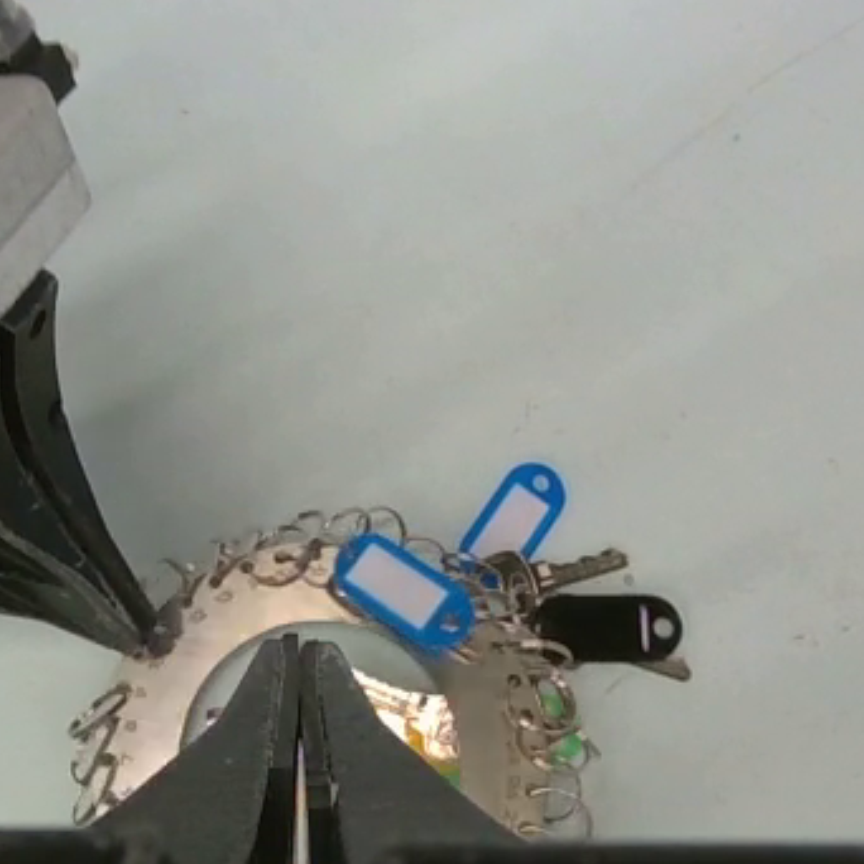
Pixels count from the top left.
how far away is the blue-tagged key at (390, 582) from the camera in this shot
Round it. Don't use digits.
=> Thirty-one centimetres.
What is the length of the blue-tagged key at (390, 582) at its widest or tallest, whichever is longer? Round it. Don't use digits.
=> Five centimetres.
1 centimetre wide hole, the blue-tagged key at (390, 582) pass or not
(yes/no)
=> No.
